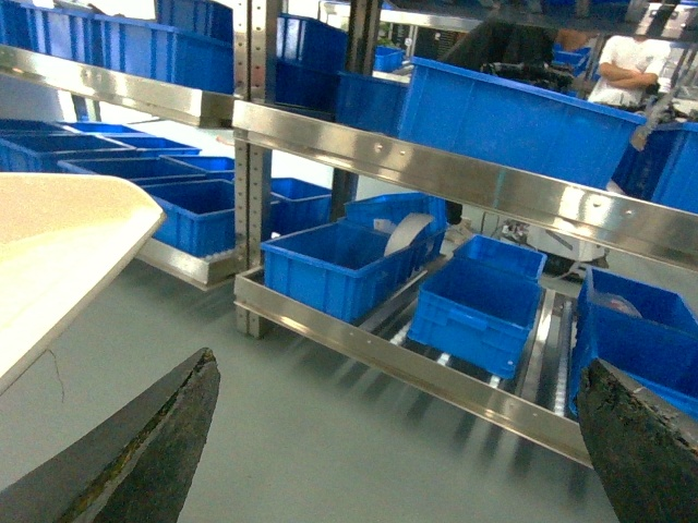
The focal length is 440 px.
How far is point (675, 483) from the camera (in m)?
0.07
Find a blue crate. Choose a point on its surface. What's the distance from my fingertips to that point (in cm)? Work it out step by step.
Where the fingertips would meet: at (395, 368), depth ≈ 10.1 cm
Blue crate: at (461, 111), depth ≈ 92.1 cm
Forward = object depth − fingertip depth = 92.1 − 10.1 = 82.0 cm
Right of the fingertips ≈ 21.3 cm
Down from the fingertips ≈ -35.9 cm
Total distance = √(forward² + right² + down²) = √(82.0² + 21.3² + (-35.9)²) = 92.0 cm
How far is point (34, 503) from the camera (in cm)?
5.9
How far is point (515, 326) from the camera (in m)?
1.11
